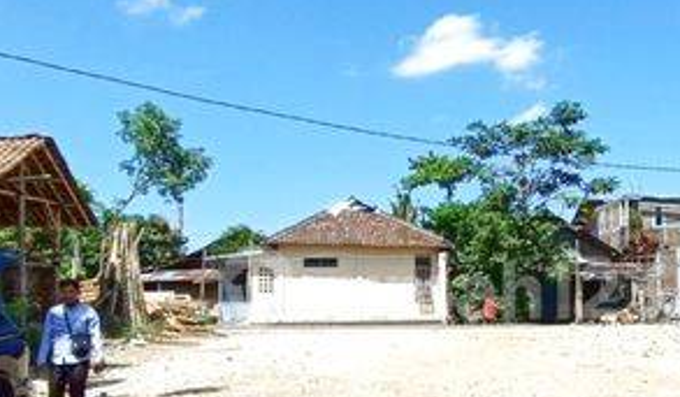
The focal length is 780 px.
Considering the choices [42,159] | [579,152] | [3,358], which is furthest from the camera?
[579,152]

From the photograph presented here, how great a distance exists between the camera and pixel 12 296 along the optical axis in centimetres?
1945

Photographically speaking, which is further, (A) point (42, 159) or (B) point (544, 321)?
(B) point (544, 321)

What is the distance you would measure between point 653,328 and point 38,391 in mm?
19841

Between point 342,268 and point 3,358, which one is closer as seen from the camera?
point 3,358

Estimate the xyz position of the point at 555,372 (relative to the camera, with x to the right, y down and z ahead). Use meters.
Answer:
(3.77, 3.03, 12.90)

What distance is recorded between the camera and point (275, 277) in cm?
3362

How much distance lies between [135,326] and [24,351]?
13.1m

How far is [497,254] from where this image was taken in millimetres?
31595

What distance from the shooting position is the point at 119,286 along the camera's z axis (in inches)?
873

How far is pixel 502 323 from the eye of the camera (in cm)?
3113

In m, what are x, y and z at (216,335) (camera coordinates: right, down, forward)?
(-3.76, 4.37, 24.74)

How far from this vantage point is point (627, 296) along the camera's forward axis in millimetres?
35975

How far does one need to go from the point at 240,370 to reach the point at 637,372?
7.11m

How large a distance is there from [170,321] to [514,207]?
14.8m

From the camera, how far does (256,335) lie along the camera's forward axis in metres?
24.9

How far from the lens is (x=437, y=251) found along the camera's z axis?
111ft

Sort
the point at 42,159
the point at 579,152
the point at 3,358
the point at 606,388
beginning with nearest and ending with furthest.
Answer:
1. the point at 3,358
2. the point at 606,388
3. the point at 42,159
4. the point at 579,152

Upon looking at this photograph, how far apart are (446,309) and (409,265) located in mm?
2567

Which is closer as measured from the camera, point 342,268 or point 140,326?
point 140,326

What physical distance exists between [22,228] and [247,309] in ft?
54.7

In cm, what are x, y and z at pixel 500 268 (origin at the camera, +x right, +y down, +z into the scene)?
(677, 293, 3179)

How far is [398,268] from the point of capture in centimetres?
3401
